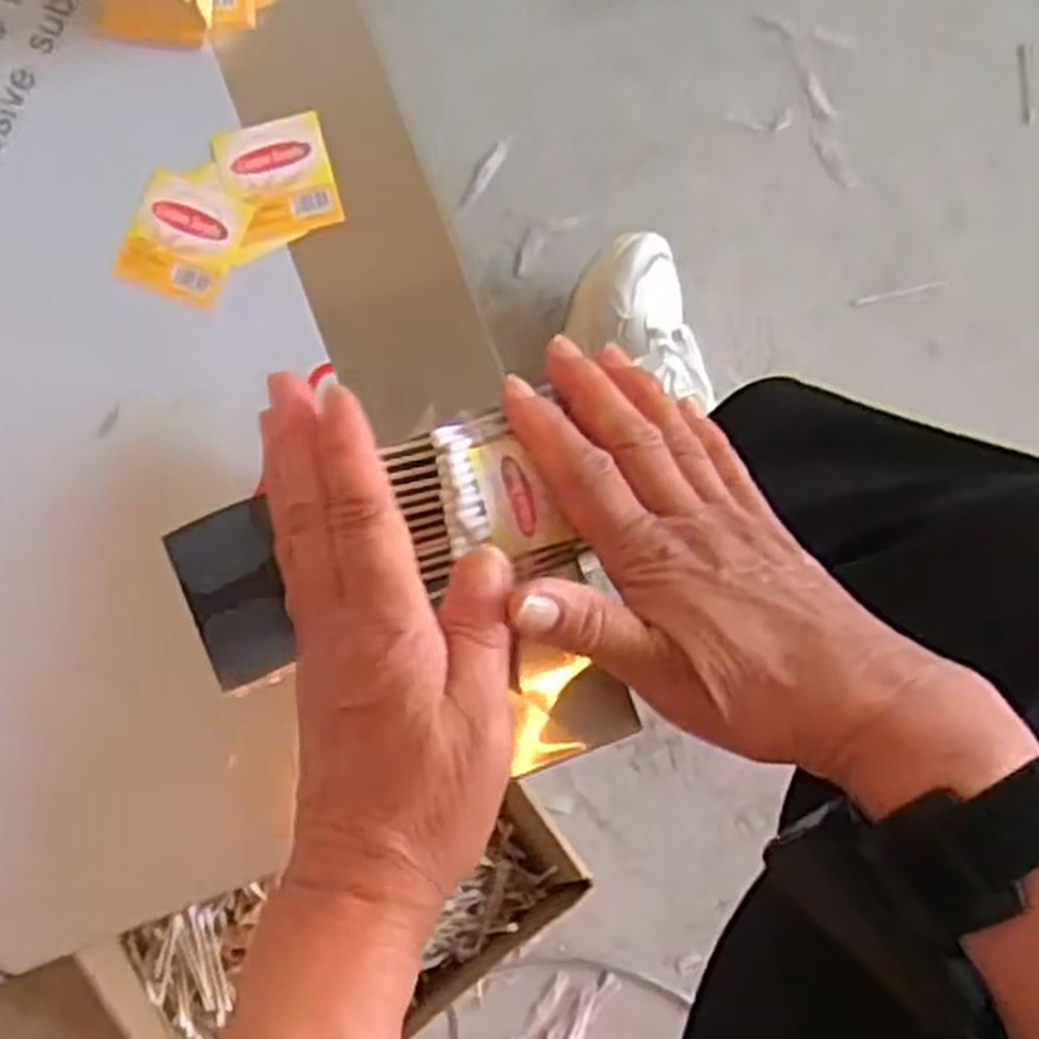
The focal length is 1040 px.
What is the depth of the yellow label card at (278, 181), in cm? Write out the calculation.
Endpoints: (261, 123), (294, 240)
Actual size ≈ 4.4 cm
Size in the image = √((294 − 261)² + (240 − 123)²) = 122 px
Depth = focal length × actual size ÷ size in the image = 1040 × 4.4 ÷ 122 = 37.5 cm
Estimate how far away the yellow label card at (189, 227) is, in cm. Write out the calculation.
Endpoints: (211, 163), (156, 291)
Actual size ≈ 5.0 cm
Size in the image = √((211 − 156)² + (291 − 163)²) = 139 px
Depth = focal length × actual size ÷ size in the image = 1040 × 5.0 ÷ 139 = 37.4 cm
